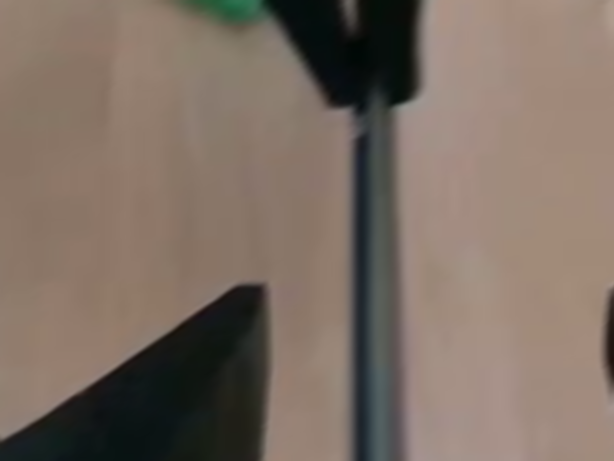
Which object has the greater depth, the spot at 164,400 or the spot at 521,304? spot at 521,304
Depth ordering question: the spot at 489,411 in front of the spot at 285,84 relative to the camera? Yes.
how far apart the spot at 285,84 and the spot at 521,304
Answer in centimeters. 8.3
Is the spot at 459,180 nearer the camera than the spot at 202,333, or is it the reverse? spot at 202,333
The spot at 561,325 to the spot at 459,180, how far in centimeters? 4.4
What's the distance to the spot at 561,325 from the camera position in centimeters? 20.8
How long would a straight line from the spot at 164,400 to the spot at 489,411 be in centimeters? 13.8
